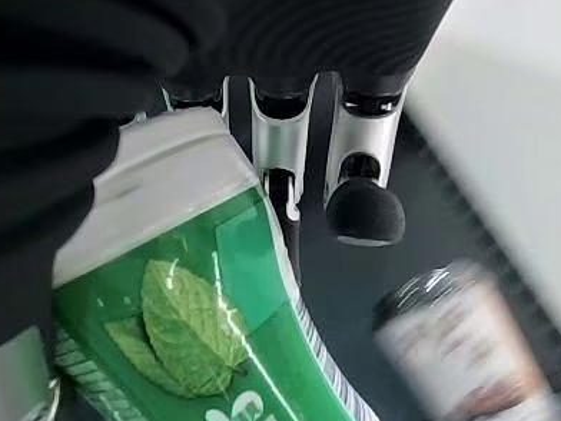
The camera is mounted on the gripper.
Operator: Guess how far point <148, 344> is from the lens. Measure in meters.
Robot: 0.075
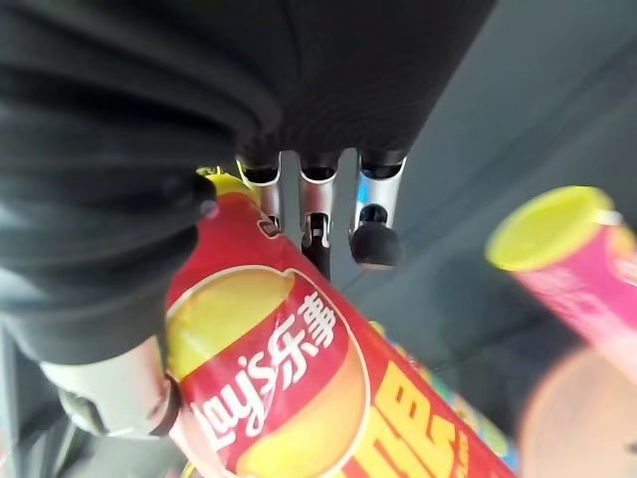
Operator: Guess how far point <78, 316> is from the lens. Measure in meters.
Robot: 0.058
